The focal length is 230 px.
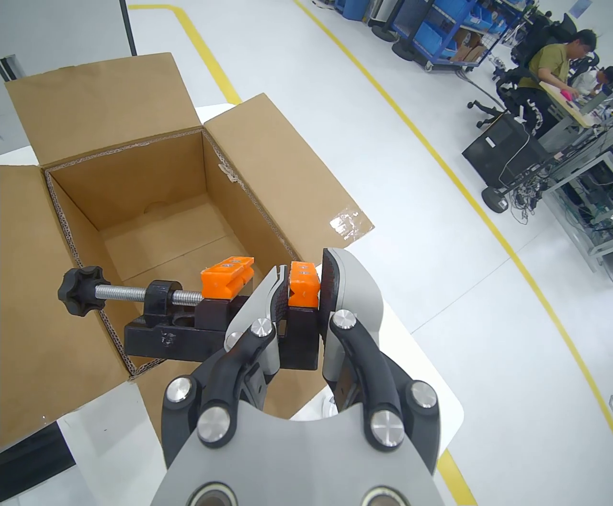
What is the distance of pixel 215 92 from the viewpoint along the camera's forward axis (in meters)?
1.48

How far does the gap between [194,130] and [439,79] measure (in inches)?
131.69

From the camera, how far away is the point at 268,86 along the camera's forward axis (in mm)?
1649

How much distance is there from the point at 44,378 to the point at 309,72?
2374 millimetres

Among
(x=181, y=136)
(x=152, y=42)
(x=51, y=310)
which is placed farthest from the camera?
(x=152, y=42)

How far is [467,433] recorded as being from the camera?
3.553 ft

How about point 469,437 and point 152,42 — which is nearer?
point 469,437

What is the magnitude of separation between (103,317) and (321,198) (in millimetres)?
303

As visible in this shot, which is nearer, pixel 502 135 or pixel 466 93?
pixel 502 135

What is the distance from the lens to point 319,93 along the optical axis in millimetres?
1784

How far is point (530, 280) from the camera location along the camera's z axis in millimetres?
1678

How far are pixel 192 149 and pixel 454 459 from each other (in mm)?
1540

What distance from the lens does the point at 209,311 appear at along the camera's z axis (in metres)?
0.13

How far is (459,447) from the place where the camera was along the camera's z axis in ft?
3.42

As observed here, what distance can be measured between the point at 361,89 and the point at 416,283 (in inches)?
69.72

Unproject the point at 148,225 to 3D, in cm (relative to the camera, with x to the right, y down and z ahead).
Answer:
(-29.4, -6.5, 44.4)

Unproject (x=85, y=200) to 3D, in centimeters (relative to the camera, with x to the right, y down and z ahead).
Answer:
(-33.7, -9.4, 35.0)

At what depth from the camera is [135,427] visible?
0.34 meters

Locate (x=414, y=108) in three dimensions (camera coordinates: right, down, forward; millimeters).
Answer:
(1082, -1423, 2082)

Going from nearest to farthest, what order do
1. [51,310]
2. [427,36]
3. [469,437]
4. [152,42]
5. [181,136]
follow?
1. [51,310]
2. [181,136]
3. [469,437]
4. [152,42]
5. [427,36]

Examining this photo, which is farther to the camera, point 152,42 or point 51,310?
point 152,42

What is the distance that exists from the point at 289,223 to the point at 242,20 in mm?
2648

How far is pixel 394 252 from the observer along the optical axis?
141.0 cm
